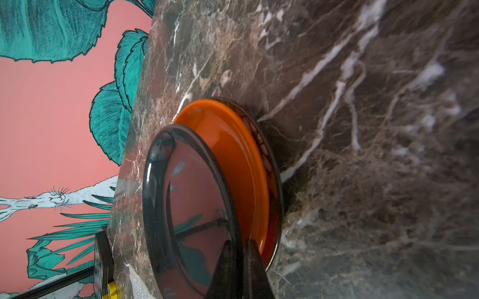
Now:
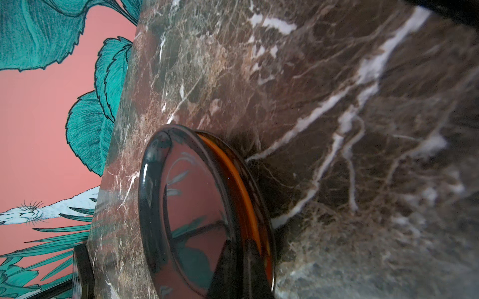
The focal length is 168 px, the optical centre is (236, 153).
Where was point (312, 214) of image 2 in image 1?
[317, 161]
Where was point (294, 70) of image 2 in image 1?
[299, 28]
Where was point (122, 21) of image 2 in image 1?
[139, 14]
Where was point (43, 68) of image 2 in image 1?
[71, 60]
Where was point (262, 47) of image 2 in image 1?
[269, 13]
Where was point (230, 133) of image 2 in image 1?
[240, 101]
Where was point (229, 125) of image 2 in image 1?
[238, 92]
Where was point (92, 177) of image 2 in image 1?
[111, 165]
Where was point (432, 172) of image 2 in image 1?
[430, 99]
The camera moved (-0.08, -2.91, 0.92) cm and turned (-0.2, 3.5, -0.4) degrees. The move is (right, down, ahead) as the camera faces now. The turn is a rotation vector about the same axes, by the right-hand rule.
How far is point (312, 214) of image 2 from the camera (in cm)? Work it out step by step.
Match in image 1: (317, 161)
Lens distortion: small
Without the rotation = (317, 161) rotated by (0.2, -3.5, 0.4) degrees = (305, 161)
Shift in y = 161 − 214 = -53 px
Pixels from centre = 161 − 153 = 8 px
Depth = (focal length × move down − pixels from centre × move ahead) / shift = (168 × (-2.91) − 8 × 0.92) / (-53) = (-488.88 − 7.36) / (-53) = -496.24 / (-53) = 9.4 cm
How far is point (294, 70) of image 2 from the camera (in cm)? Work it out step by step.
Match in image 1: (299, 28)
Lens distortion: small, but non-square pixels can throw off triangulation
Depth ≈ 10.6 cm
